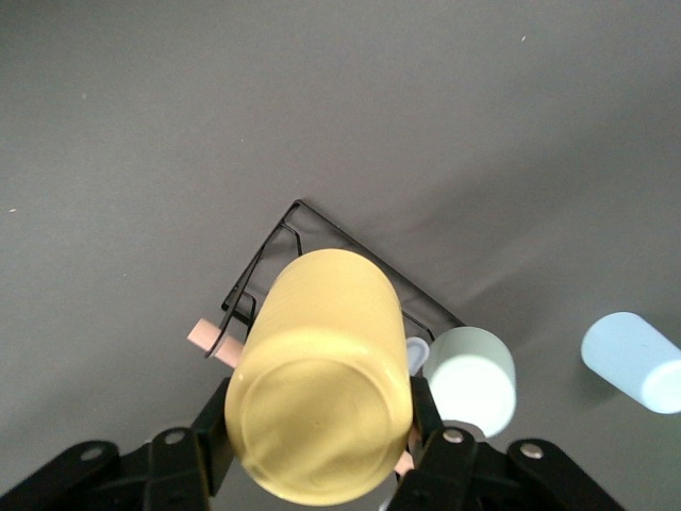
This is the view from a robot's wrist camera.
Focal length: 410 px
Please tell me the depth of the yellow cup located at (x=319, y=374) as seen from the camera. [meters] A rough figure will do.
0.12

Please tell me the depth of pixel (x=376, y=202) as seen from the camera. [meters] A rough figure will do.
0.39

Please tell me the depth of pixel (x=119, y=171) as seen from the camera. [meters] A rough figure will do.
0.37

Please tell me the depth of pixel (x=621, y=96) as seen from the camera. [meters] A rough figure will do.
0.37

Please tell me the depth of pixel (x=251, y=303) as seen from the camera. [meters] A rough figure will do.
0.41

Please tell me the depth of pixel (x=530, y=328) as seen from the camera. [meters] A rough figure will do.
0.43

